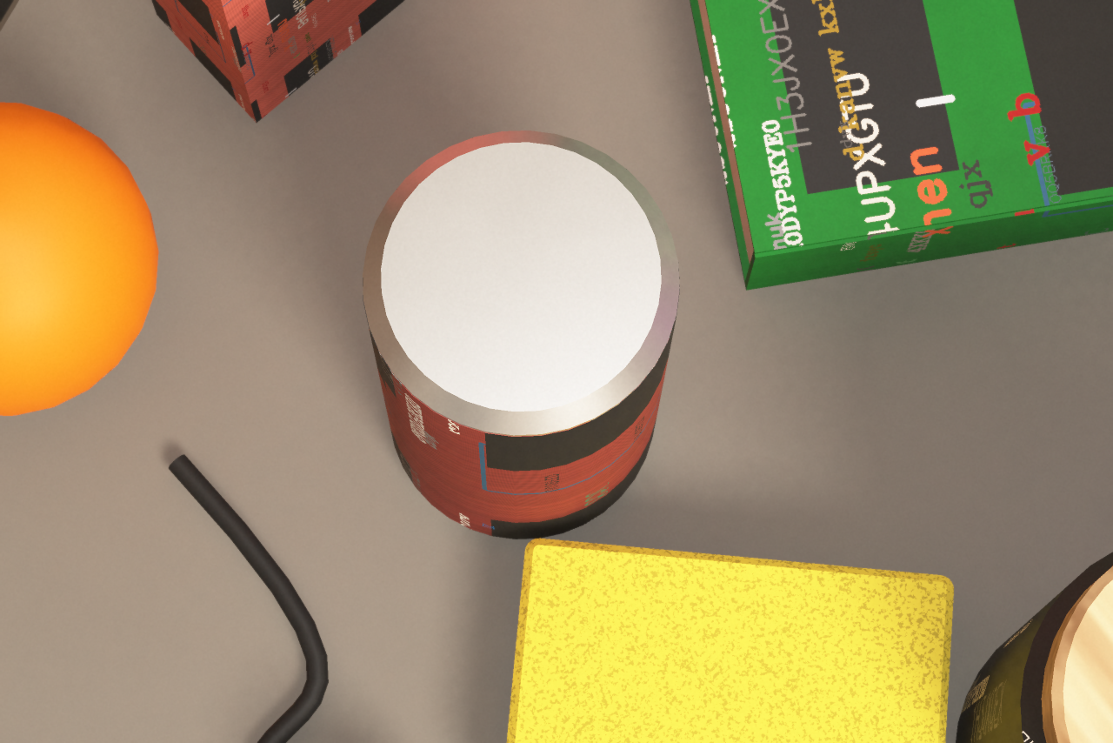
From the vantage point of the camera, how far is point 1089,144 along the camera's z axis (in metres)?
0.669

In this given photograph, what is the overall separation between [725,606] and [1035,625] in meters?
0.087

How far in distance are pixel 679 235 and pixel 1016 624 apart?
0.422 feet

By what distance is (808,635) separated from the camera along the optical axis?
64.2 cm

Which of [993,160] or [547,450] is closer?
[547,450]

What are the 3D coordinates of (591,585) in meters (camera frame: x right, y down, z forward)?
(0.008, 0.051, 0.645)

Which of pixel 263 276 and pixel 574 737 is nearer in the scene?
pixel 574 737

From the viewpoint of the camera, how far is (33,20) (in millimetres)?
706

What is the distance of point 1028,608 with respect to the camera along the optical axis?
670 mm

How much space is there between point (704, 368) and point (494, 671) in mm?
93

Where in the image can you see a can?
(521, 329)

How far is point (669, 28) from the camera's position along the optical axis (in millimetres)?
707

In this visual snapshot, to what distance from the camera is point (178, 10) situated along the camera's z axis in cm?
67.4

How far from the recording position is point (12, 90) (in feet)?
2.300

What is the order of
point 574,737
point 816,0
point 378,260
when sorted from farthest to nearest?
point 816,0
point 574,737
point 378,260

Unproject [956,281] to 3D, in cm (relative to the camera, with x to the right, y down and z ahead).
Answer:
(10.1, -2.3, 69.1)

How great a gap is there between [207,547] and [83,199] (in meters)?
0.096

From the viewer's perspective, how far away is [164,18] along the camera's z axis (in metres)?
0.700
